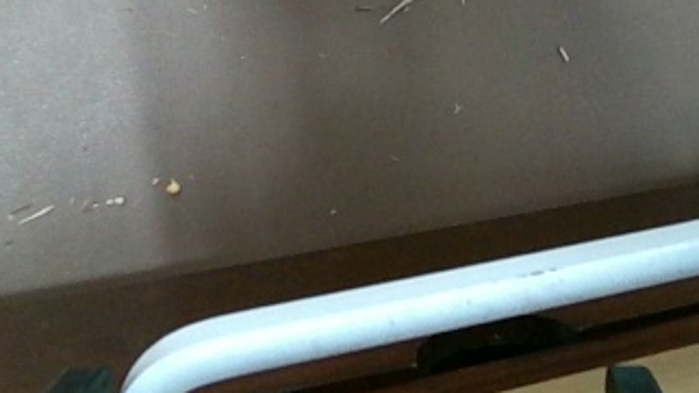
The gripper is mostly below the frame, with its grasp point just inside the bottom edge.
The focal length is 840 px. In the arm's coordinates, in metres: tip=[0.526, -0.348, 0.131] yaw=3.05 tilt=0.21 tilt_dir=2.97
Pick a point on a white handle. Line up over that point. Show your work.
White handle: at (515, 292)
Where the gripper would land: (301, 209)
Error right in the image ≈ 0.027 m
Error up in the image ≈ 0.023 m (as if seen from straight overhead; perspective puts the point's pixel below the landing spot)
Image right, in the arm's axes = (cos(yaw), sin(yaw)) = (cos(3.05), sin(3.05)) = (-0.996, 0.091)
Image up, in the arm's axes = (-sin(yaw), cos(yaw)) = (-0.091, -0.996)
Move = error right * image right + error up * image up = 0.027 * (-0.996, 0.091) + 0.023 * (-0.091, -0.996) = (-0.029, -0.020) m
Goal = tip + move = (0.526, -0.348) + (-0.029, -0.020) = (0.497, -0.368) m
Distance to move = sqrt((-0.029)^2 + (-0.020)^2) = 0.035 m
Lined up before moving (within 0.02 m)? 0.035 >= 0.02, so no
